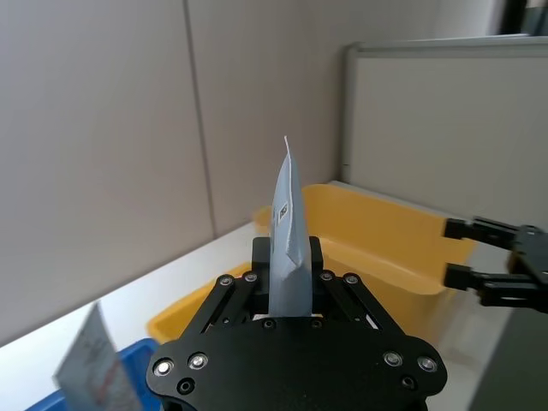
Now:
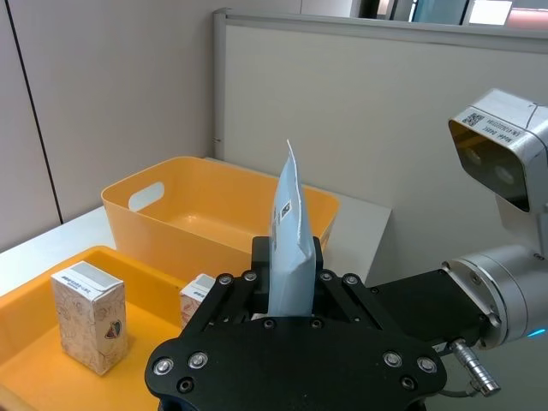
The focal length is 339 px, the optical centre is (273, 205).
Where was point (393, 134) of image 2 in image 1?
[545, 159]
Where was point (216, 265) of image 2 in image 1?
hidden
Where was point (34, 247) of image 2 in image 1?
[198, 257]
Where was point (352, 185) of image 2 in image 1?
[491, 212]
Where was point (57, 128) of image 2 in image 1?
[218, 161]
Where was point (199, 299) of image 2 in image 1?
hidden
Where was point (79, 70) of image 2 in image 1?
[236, 114]
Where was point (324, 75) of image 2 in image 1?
[460, 100]
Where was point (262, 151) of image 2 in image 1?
[390, 175]
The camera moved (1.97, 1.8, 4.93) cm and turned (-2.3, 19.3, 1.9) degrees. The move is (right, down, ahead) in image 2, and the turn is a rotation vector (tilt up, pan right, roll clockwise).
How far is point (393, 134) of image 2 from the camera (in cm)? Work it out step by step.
Same point in image 1: (545, 159)
Lens distortion: small
Without the rotation = (545, 159) rotated by (2.3, -19.3, -1.9) degrees = (392, 148)
Parallax in y = 148 - 134 = 14 px
Pixels from centre = 148 - 205 = -57 px
Depth = (focal length * move down - pixels from centre * move ahead) / parallax = (339 * 1.8 - (-57) * 4.93) / 14 = (610.2 - (-281.01)) / 14 = 891.21 / 14 = 63.7 cm
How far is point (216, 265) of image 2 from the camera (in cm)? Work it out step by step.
Same point in image 1: hidden, so can't triangulate
Estimated depth ~ 38.3 cm
